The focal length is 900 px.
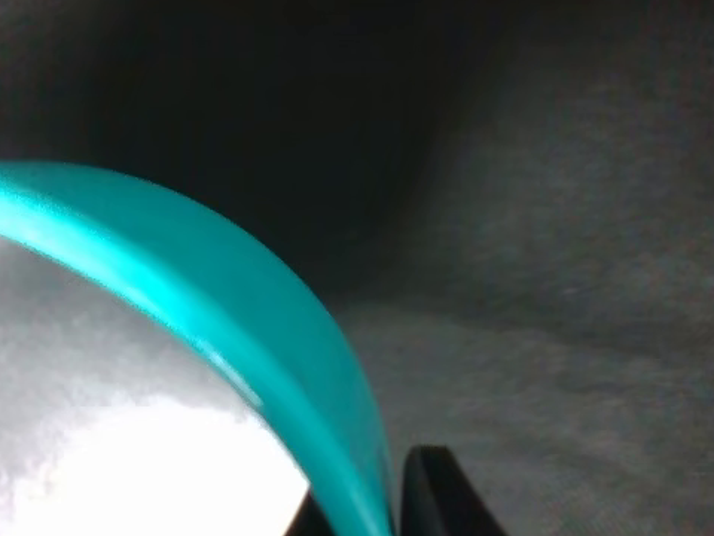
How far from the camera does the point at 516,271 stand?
25.6 centimetres

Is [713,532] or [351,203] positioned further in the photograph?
[713,532]

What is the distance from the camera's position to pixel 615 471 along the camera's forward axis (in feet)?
0.89

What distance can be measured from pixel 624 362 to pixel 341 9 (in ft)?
0.42

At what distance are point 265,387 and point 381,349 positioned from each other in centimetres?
17.3

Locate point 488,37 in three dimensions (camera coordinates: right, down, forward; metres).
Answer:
(0.035, -0.061, 0.242)

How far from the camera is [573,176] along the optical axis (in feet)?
0.83

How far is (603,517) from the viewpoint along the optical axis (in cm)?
27.5

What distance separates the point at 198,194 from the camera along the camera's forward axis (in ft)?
0.81

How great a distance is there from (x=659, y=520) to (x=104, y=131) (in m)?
0.20

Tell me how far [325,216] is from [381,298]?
0.093ft

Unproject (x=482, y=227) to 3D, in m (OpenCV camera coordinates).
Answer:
(0.035, -0.011, 0.253)

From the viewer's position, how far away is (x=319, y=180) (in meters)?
0.25

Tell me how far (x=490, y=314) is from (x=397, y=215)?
0.04m

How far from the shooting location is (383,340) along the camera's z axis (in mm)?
257

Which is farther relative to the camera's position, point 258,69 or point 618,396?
point 618,396

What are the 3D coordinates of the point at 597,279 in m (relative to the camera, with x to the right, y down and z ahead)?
(0.068, 0.003, 0.258)

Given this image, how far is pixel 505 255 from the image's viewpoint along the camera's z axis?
0.26m

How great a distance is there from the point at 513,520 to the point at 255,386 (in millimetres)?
206

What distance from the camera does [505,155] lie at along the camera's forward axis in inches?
9.81
